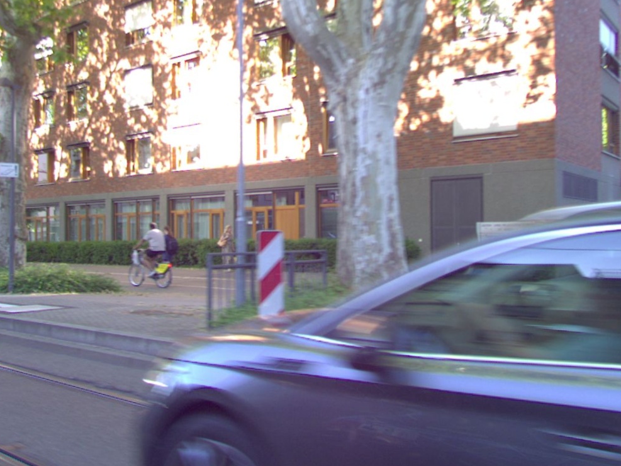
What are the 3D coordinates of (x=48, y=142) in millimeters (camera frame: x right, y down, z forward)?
(-14359, -4795, 33482)

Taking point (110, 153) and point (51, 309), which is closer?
point (51, 309)

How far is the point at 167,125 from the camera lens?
27.9 m

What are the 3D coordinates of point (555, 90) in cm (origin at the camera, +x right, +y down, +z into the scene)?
(695, -395, 1830)

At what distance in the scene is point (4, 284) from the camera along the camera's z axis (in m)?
13.8

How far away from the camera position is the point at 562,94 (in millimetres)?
18825

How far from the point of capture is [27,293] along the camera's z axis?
1329 cm

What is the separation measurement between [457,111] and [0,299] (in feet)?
45.9

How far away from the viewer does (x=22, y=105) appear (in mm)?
15182

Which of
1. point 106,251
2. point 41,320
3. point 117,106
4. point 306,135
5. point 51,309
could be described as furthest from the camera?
point 117,106

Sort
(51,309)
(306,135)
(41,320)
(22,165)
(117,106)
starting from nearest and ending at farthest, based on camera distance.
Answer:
1. (41,320)
2. (51,309)
3. (22,165)
4. (306,135)
5. (117,106)

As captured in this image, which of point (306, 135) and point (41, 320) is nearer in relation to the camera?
point (41, 320)

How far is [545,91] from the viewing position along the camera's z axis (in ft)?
60.1

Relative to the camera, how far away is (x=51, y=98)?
33168mm

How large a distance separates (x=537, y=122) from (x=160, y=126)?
16616mm

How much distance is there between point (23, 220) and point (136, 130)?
578 inches

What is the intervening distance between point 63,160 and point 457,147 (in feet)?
71.8

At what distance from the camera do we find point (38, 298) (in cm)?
1312

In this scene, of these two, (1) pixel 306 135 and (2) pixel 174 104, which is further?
(2) pixel 174 104

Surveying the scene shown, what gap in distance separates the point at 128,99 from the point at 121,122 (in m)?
1.17

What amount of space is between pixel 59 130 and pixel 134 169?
20.4ft

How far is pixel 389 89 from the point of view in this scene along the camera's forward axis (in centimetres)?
844

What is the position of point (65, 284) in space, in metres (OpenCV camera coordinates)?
(-5.57, 1.13, 13.95)
